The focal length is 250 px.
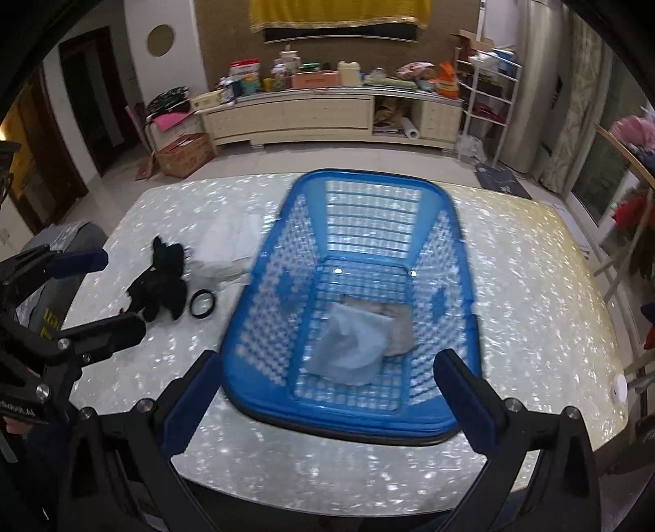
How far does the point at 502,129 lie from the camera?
3.893 feet

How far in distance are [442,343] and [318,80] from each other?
5.132 feet

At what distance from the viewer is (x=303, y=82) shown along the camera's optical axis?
1.16 m

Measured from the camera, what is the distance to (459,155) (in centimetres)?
142.1

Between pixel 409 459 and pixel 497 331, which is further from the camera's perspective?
pixel 497 331

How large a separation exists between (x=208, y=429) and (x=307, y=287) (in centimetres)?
22.3

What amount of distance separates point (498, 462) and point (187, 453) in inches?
12.60

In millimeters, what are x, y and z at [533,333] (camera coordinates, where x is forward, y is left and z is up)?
(279, -309, -83)

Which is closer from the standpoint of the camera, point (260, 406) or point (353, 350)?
point (260, 406)

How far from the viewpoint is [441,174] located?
4.304ft

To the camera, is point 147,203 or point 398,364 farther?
point 147,203

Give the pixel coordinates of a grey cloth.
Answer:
(395, 327)

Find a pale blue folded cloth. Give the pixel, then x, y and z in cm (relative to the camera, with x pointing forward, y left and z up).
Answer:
[348, 343], at (26.5, -2.1, -7.1)

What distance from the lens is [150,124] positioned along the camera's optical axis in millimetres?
1256

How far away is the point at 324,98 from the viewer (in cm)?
124.6

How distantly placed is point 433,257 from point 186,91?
2.16 meters

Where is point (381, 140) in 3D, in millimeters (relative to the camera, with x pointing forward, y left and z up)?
(1469, -349, 927)

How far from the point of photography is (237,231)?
37.0 centimetres

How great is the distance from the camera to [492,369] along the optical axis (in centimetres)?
25.8
